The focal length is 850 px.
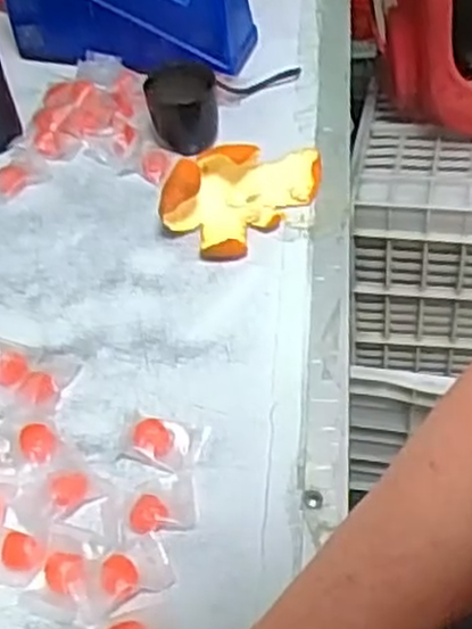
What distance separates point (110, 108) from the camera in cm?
70.5

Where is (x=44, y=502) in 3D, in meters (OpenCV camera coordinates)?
(-0.104, 0.103, 0.459)

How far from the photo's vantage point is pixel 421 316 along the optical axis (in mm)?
952

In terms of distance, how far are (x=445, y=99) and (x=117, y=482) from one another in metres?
0.542

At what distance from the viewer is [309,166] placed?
632mm

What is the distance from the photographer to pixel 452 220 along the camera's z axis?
2.771 feet

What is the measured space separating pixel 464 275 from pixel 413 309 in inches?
2.98

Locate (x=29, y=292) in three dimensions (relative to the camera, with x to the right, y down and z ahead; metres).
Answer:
(-0.140, -0.013, 0.592)

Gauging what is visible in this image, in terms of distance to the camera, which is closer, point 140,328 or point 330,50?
point 140,328

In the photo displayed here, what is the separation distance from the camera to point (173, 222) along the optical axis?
595 millimetres

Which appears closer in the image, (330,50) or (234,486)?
(234,486)

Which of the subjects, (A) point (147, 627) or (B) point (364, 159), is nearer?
(A) point (147, 627)

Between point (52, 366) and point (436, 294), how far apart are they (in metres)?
0.512

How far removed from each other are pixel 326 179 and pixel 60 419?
0.267 m

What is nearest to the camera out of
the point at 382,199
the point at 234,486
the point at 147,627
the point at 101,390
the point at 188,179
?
the point at 147,627

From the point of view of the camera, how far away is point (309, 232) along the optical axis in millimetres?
606

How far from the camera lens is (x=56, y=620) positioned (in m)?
0.418

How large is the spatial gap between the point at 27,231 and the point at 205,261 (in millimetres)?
138

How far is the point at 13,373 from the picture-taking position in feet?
1.727

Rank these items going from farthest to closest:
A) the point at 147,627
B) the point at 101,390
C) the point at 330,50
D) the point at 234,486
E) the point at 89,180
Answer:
the point at 330,50 > the point at 89,180 > the point at 101,390 > the point at 234,486 > the point at 147,627

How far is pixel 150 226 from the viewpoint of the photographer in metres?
0.627

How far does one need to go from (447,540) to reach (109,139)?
447 mm

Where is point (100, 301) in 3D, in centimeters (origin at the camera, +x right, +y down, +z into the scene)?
(-9.0, -0.7, 58.1)
